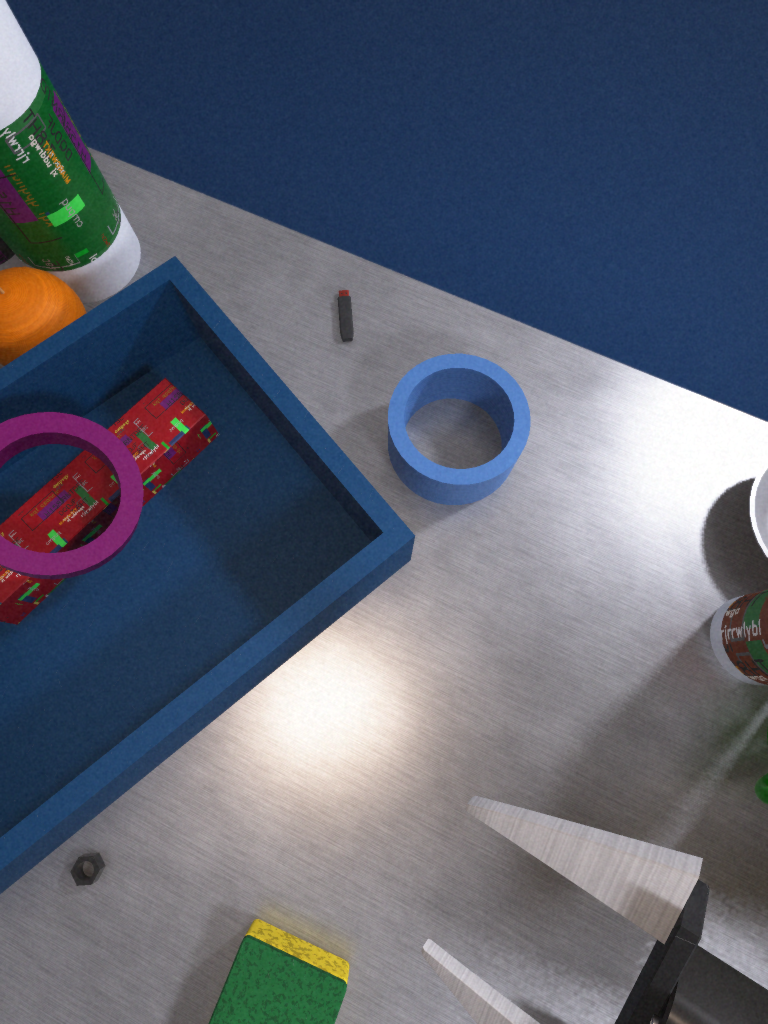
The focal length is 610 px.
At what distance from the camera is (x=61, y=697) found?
415mm

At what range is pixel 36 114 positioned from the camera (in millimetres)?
368

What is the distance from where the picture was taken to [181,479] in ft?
1.50

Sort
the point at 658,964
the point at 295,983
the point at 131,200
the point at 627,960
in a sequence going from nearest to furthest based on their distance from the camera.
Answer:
the point at 658,964, the point at 295,983, the point at 627,960, the point at 131,200

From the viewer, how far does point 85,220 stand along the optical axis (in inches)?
17.27

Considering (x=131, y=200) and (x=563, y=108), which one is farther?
(x=563, y=108)

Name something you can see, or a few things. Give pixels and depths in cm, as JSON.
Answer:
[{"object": "nut", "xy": [80, 873], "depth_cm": 38.5}]

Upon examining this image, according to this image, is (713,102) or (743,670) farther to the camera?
(713,102)

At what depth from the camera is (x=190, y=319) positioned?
46.7 cm

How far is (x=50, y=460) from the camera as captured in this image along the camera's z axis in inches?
18.21

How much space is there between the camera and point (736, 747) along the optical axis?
1.337 feet

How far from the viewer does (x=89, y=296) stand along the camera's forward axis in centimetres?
49.7

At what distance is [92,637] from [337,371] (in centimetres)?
26.6

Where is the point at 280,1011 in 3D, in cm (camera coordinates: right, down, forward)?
(-5.8, 27.8, 34.1)

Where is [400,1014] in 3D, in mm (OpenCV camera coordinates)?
(10, 302, 367)

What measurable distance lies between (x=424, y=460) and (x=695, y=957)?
0.29m

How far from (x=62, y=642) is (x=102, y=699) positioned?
1.97 inches

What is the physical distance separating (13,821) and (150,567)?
0.592 ft
